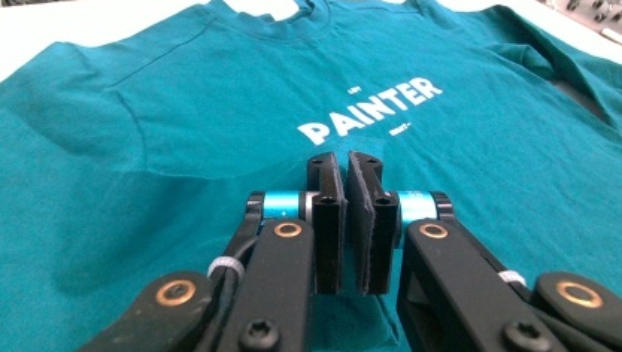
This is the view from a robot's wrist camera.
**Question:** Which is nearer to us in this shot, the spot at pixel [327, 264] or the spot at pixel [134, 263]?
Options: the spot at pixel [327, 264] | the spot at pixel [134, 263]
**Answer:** the spot at pixel [327, 264]

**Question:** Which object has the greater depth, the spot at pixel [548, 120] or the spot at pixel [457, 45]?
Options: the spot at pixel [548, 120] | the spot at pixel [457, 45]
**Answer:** the spot at pixel [457, 45]

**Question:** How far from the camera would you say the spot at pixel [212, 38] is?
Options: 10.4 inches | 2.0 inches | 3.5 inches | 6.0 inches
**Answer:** 10.4 inches

